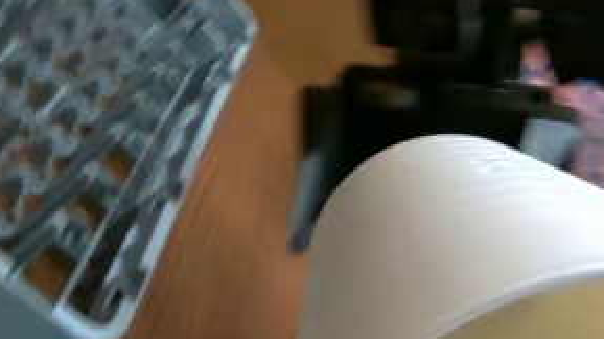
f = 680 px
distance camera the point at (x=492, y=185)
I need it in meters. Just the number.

0.116

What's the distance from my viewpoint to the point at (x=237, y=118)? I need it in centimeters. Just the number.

82.0

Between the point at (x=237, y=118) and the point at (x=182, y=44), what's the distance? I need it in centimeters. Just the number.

11.3

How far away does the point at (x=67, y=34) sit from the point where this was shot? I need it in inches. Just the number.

24.0

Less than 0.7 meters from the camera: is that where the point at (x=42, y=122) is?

yes

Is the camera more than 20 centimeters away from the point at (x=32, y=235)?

yes

